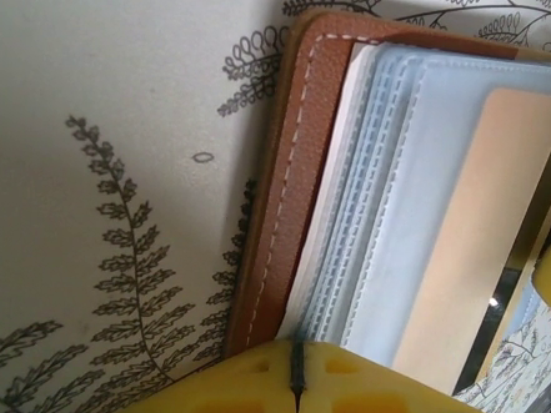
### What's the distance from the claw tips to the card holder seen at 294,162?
That's about 1.7 in.

